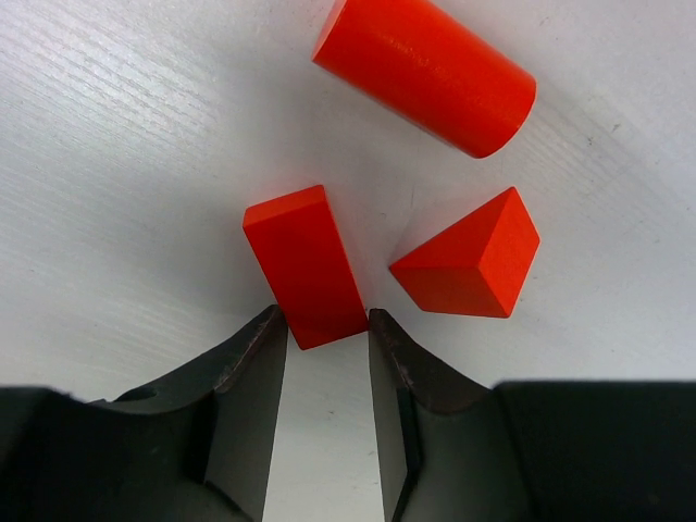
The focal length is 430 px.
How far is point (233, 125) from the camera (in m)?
0.115
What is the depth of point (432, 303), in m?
0.148
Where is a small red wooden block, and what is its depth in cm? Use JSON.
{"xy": [290, 231], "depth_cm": 12.0}
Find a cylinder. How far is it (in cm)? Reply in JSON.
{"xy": [402, 51], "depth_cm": 9.0}
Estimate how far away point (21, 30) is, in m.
0.098
